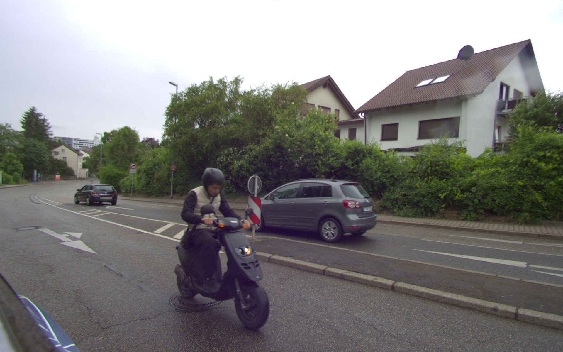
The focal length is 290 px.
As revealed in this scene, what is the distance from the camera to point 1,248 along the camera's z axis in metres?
6.65

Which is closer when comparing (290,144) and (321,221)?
(321,221)

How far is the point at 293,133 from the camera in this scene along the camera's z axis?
18.2 metres

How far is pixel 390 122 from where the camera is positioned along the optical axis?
24058 mm

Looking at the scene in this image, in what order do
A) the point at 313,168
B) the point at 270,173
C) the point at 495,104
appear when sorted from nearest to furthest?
the point at 313,168
the point at 270,173
the point at 495,104

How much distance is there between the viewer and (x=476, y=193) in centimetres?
1147

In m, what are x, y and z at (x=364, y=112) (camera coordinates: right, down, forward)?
(7.53, -5.27, 25.19)

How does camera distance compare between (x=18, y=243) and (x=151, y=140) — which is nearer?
(x=18, y=243)

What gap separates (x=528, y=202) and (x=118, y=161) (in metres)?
50.3

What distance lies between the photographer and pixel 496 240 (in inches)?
435

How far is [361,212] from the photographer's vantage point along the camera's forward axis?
679 cm

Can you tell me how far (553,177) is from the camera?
10.5 meters

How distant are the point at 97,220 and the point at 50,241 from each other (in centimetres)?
457

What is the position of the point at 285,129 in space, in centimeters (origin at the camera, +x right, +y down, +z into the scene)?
(49, -264, 1737)

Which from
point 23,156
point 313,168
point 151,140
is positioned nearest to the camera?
point 313,168

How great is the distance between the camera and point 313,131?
1656 centimetres

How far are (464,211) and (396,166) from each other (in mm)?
3553

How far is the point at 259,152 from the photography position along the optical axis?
1841cm

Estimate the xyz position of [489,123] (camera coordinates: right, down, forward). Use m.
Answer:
(15.01, -3.56, 20.65)

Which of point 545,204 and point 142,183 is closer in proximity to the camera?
point 545,204

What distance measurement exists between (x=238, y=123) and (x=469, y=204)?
15.8 metres

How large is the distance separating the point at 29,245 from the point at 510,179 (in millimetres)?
15144

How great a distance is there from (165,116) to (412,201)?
20.3 meters
